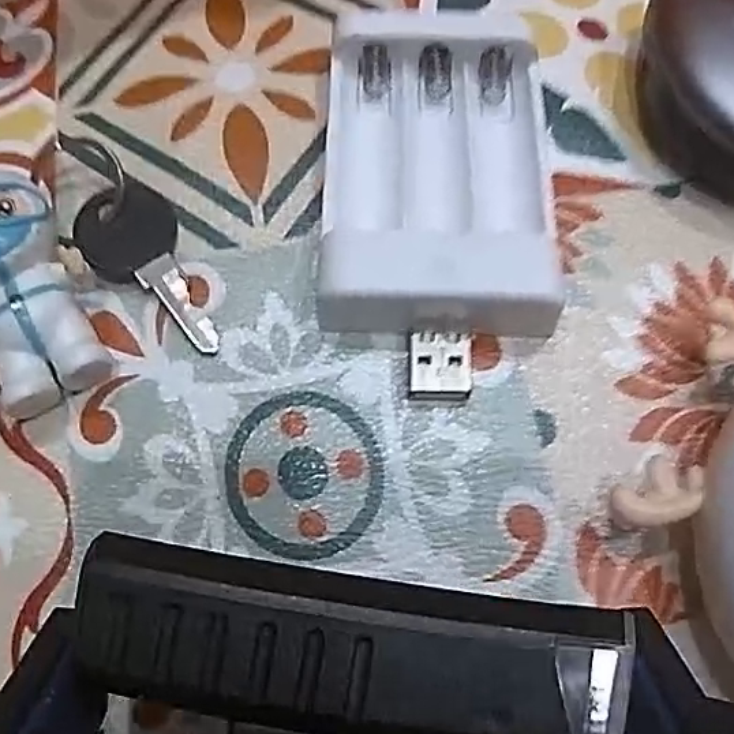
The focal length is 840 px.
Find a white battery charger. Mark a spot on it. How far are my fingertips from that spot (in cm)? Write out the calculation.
Where the fingertips would meet: at (347, 626), depth ≈ 13.1 cm
White battery charger: at (438, 190), depth ≈ 17.2 cm
Ahead = object depth - fingertip depth = 17.2 - 13.1 = 4.1 cm
Right of the fingertips ≈ 1.9 cm
Down from the fingertips ≈ -8.0 cm
Total distance = √(ahead² + right² + down²) = √(4.1² + 1.9² + (-8.0)²) = 9.2 cm
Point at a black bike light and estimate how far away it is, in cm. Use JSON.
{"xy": [347, 667], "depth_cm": 9.5}
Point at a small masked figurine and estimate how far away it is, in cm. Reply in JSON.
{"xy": [12, 285], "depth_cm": 15.3}
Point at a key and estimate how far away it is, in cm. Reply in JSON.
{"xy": [142, 251], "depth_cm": 17.1}
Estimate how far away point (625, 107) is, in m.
0.186
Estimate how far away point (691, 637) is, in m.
0.145
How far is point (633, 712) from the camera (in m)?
0.094
